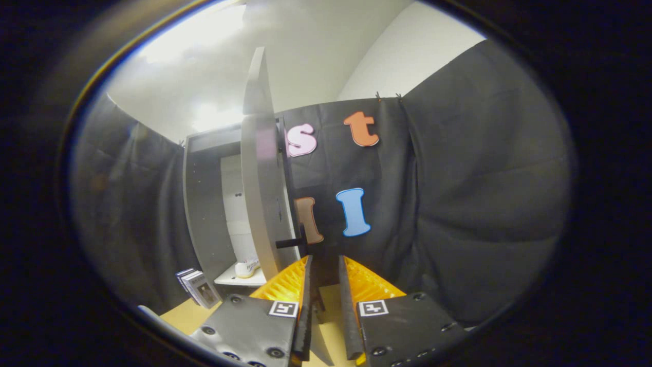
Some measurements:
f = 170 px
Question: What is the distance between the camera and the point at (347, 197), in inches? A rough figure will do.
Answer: approximately 36 inches

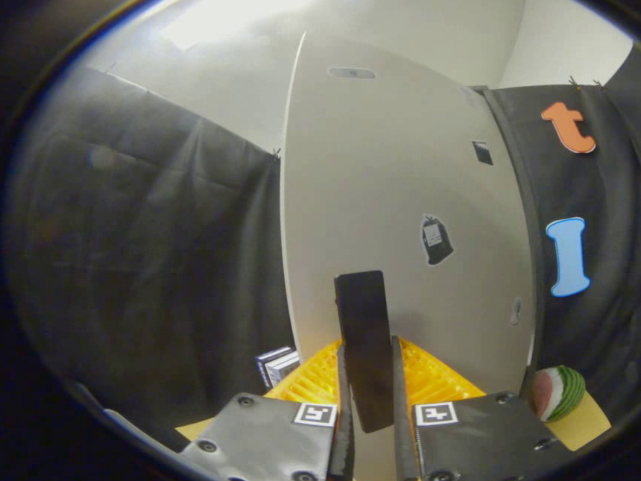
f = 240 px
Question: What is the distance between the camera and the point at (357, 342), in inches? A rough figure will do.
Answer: approximately 5 inches

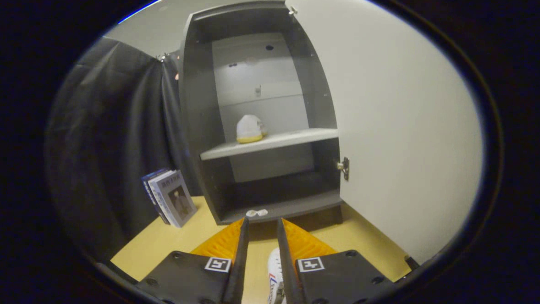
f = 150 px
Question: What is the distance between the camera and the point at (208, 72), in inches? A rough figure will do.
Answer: approximately 18 inches

